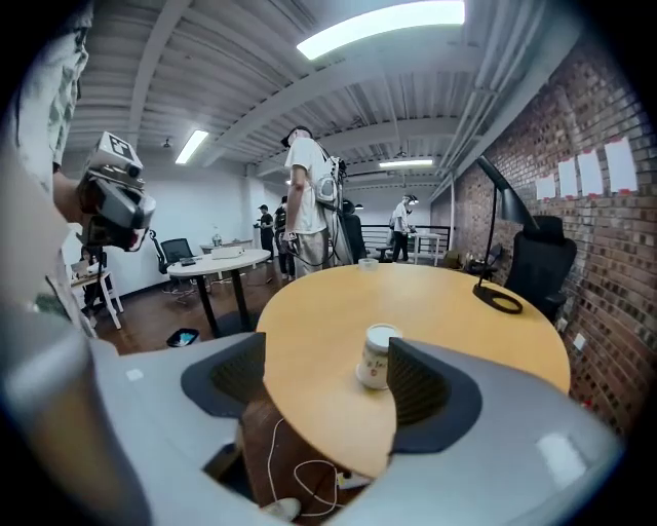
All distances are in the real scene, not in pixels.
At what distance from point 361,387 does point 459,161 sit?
476.8cm

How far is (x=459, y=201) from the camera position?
3.078m

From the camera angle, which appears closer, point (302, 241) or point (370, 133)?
point (302, 241)

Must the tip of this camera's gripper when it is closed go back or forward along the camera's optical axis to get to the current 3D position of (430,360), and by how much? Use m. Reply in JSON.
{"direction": "back", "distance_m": 0.056}

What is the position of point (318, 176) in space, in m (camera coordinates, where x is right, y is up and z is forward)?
(-0.076, 0.636, 1.058)

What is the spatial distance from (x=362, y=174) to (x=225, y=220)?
4.291 metres

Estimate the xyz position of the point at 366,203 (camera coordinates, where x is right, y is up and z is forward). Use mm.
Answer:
(1321, 2025, 5117)

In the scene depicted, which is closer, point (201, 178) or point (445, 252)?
point (201, 178)

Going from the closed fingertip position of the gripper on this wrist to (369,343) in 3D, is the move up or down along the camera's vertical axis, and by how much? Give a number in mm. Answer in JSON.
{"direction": "down", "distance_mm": 63}

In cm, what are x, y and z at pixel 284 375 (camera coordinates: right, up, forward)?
(-8.0, -20.5, 23.7)

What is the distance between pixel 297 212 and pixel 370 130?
8.805ft

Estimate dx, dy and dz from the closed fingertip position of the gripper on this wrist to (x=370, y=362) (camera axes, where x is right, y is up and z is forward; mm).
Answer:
(67, -94, 94)

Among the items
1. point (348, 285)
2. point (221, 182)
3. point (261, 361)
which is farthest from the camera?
point (221, 182)

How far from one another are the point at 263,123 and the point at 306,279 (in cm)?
258.9

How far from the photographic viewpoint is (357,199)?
5.198 m

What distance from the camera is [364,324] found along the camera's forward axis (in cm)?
38.7

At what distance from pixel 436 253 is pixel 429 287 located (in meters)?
3.393

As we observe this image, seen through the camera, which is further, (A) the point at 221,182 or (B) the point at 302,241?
(A) the point at 221,182

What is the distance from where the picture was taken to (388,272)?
0.790 m

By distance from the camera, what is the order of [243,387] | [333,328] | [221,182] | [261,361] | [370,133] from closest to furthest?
[243,387] < [261,361] < [333,328] < [370,133] < [221,182]

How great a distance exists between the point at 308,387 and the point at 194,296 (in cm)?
305.1

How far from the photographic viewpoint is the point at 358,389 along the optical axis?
0.674ft

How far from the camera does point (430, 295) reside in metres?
0.504

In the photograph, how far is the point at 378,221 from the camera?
5.203 metres

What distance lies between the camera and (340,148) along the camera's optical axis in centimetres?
274.7

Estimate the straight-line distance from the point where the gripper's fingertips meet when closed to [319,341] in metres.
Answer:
0.258

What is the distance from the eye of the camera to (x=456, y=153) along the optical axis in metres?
2.231
